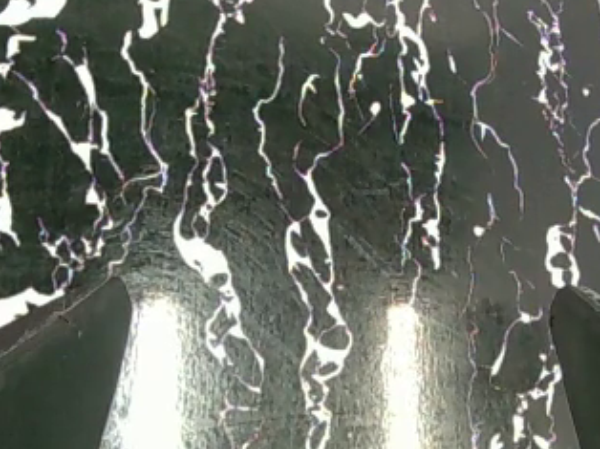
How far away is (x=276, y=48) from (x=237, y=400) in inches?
6.71

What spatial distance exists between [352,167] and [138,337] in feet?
0.442

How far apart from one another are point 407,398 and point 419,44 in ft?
0.623

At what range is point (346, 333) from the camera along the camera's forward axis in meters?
0.372

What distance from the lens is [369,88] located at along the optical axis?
39.0 centimetres

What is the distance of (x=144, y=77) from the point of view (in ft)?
1.122

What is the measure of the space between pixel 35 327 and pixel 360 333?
0.896 ft

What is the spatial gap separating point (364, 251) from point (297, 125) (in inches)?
2.84

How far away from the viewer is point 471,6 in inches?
16.67

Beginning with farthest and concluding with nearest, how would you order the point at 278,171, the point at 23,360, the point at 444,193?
the point at 444,193
the point at 278,171
the point at 23,360

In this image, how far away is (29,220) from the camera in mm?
317

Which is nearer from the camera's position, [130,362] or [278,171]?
[130,362]

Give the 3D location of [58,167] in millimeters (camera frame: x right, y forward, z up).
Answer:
(-103, 323, 25)

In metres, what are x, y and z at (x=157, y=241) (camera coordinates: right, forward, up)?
(-0.063, 0.338, -0.007)

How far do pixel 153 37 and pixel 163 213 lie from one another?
0.081m

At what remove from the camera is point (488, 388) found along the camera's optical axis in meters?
0.402

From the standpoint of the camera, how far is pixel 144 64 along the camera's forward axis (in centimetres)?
34.2

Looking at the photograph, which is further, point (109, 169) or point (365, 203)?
point (365, 203)

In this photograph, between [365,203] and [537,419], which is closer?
[365,203]

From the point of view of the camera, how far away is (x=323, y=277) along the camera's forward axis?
36.9 centimetres

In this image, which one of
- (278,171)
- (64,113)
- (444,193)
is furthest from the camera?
(444,193)

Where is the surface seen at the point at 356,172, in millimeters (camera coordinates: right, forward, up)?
(29, 382, 27)

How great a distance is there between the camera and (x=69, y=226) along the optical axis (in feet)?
1.059
